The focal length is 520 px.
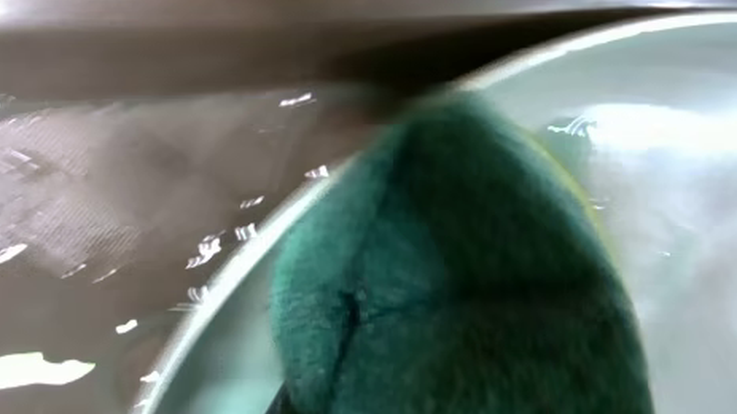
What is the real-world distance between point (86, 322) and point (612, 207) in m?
0.108

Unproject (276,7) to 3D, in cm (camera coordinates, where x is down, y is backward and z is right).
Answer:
(-2.8, -7.3, -1.3)

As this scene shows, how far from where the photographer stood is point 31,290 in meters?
0.078

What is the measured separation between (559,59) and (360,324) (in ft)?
0.192

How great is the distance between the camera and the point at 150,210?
0.080m

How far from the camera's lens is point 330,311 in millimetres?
77

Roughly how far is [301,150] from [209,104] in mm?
17

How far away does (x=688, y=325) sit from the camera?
141mm

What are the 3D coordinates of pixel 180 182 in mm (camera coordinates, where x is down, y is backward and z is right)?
(-4, -81, -30)

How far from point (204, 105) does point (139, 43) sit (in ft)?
0.043

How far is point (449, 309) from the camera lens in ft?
0.249

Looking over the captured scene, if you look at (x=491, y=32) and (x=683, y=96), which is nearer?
(x=491, y=32)

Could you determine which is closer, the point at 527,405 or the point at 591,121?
the point at 527,405

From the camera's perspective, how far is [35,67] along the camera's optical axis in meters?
0.068

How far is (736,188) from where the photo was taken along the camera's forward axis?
12.6 centimetres

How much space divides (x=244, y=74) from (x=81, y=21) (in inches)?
0.90

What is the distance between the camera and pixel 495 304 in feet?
0.254

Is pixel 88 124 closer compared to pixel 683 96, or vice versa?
pixel 88 124

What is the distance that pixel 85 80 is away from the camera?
7.1 cm

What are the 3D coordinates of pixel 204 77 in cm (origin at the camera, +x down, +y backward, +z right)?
(-1.9, -7.6, -2.5)
